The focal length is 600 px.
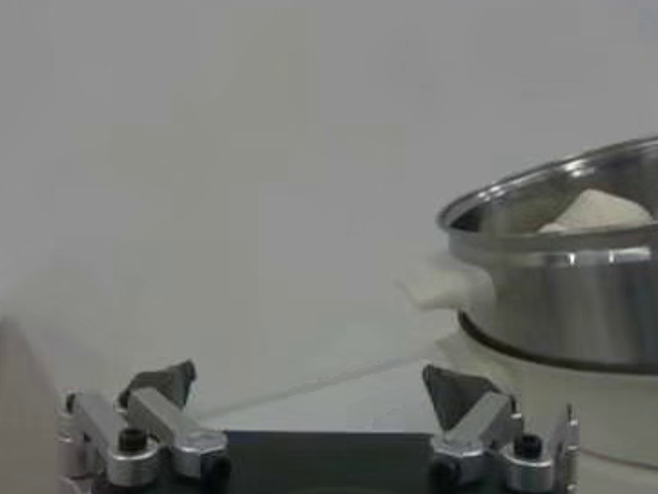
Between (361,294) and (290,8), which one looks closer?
(290,8)

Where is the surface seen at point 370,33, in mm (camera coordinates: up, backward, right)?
(243, -680, 47)

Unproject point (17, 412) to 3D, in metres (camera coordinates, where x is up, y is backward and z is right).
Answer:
(-0.212, -0.744, -0.398)

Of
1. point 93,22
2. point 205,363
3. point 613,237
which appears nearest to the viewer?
point 613,237

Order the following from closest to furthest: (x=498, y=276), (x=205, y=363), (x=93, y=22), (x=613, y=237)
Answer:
(x=613, y=237)
(x=498, y=276)
(x=93, y=22)
(x=205, y=363)

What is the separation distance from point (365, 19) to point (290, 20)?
0.278ft

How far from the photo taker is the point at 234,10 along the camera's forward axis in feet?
2.19

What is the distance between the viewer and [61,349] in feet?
2.40

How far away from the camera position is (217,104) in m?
0.68

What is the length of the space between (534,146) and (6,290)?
66.0 centimetres

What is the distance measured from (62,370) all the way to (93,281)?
12.4cm

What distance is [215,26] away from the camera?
2.192 feet

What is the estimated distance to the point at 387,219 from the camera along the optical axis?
0.72 meters

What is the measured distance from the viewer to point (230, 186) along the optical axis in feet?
2.31

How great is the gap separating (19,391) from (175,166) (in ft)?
1.15

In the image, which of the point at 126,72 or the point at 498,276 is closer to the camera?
the point at 498,276

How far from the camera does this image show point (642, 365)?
0.988 feet

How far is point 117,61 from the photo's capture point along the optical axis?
669 millimetres

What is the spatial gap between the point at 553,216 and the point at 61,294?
22.11 inches

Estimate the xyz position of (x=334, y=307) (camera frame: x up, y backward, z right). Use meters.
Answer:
(-0.073, -0.735, 0.005)

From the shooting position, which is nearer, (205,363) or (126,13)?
(126,13)

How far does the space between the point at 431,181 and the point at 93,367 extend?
1.551ft

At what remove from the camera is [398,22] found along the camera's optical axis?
0.68 m
